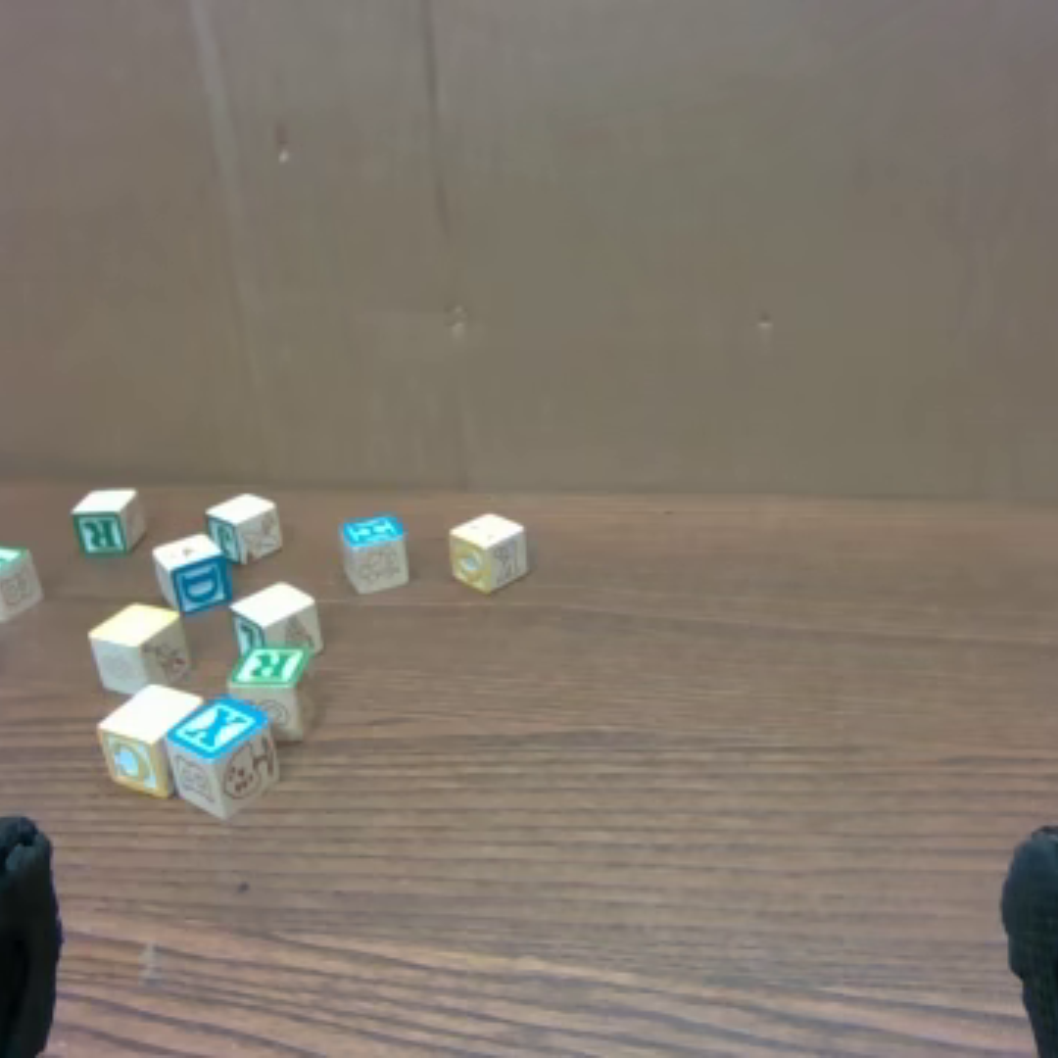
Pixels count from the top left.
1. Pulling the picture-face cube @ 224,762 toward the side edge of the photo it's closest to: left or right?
left
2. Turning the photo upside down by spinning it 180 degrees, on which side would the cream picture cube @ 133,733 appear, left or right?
right
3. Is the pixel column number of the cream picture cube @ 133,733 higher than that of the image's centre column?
no
